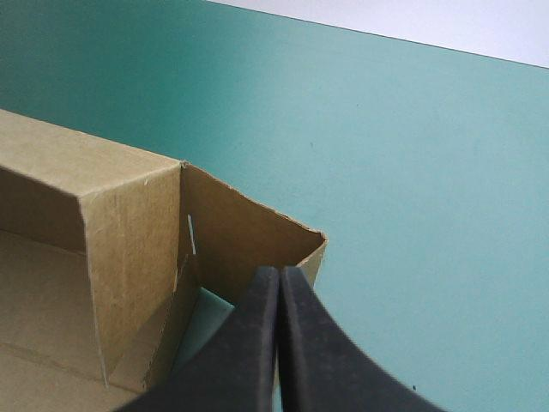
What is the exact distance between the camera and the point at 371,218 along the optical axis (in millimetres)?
461

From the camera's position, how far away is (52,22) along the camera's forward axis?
57.6cm

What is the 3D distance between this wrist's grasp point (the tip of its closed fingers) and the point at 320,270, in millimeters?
313

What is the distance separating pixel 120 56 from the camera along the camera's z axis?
0.55 meters

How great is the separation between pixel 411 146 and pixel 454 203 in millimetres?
85

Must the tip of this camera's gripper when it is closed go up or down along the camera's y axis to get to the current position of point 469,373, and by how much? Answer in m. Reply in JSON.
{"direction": "down", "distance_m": 0.138}

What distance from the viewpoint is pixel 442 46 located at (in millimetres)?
598

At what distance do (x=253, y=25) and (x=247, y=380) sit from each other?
0.59 m

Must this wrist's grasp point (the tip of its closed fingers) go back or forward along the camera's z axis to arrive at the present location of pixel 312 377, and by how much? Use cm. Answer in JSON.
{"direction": "back", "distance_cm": 5.4}

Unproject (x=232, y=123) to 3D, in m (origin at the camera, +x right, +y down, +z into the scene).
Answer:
(-0.049, -0.076, 0.514)

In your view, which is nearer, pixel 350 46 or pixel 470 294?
pixel 470 294

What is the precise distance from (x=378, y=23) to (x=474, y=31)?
0.459 feet

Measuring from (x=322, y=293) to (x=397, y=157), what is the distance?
19.2 centimetres

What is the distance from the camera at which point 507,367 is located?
1.292ft

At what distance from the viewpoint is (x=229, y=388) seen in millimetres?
64

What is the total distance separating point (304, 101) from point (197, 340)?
1.023 ft

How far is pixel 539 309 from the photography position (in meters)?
0.42

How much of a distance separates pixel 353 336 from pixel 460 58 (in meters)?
0.41

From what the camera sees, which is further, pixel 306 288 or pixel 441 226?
pixel 441 226

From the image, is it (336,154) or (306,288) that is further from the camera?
(336,154)

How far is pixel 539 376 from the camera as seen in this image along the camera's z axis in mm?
392

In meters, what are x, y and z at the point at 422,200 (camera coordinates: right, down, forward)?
(0.167, 0.016, 0.477)

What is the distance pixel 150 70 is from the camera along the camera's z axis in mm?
546

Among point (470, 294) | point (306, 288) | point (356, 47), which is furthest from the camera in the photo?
point (356, 47)

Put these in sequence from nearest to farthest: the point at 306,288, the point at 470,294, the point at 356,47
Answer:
1. the point at 306,288
2. the point at 470,294
3. the point at 356,47

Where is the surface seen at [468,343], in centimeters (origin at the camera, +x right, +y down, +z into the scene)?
(18.3, 14.8, 40.2)

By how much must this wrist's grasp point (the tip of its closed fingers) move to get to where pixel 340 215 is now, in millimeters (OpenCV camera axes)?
(71, -1, 339)
